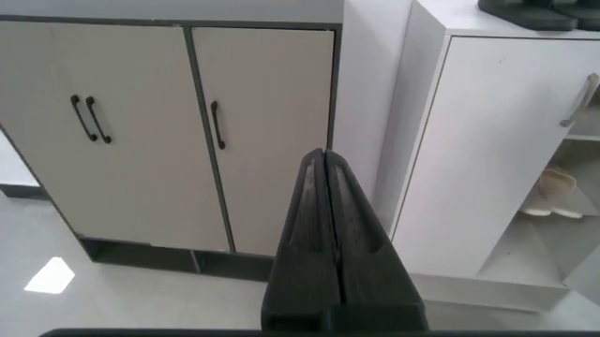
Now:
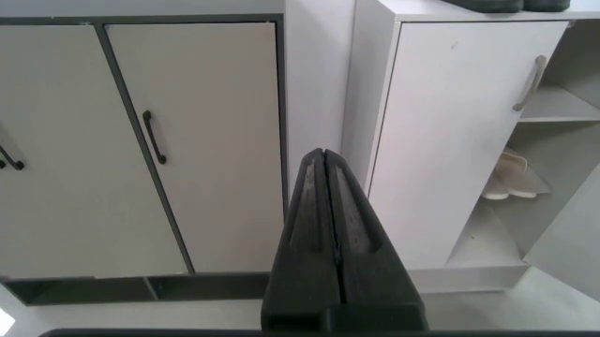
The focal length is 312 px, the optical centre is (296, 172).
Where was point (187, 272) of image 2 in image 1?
[228, 250]
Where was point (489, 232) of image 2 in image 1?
[528, 250]
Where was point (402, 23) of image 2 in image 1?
[452, 37]
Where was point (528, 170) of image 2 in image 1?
[576, 191]
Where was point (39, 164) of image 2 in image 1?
[123, 139]
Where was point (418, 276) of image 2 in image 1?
[443, 284]
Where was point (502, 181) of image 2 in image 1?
[547, 198]
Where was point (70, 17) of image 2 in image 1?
[165, 20]
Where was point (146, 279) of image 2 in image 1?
[192, 252]
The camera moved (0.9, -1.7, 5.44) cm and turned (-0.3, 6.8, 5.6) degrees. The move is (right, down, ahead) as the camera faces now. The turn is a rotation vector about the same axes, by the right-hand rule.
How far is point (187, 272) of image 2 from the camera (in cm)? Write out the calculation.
Same point in image 1: (228, 250)
Lens distortion: small
With the camera's turn undone = (228, 250) rotated by (0.3, -6.8, -5.6) degrees = (196, 259)
Shift in y = 259 - 272 = -13 px
Pixels from centre = 259 - 172 = 87 px
Depth = (focal length * move down - pixels from centre * move ahead) / shift = (312 * (-1.7) - 87 * 5.44) / (-13) = (-530.4 - 473.28) / (-13) = -1003.68 / (-13) = 77.2 cm
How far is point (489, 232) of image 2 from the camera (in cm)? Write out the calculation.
Same point in image 1: (528, 250)
Lens distortion: small
With the camera's turn undone = (528, 250) rotated by (0.3, -6.8, -5.6) degrees = (480, 223)
Shift in x = 480 - 489 = -9 px, too small to triangulate
Depth by eye ≈ 89.0 cm
